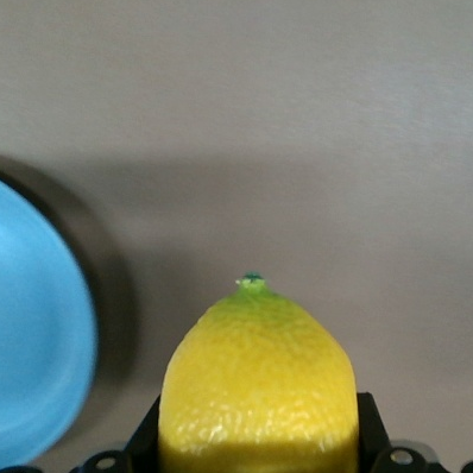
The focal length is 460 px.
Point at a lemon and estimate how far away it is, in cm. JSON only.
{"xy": [258, 407], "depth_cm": 11.0}
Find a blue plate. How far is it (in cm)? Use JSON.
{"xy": [4, 313], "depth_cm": 26.2}
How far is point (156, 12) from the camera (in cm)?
24.1
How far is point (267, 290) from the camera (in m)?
0.143
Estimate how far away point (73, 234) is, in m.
0.264
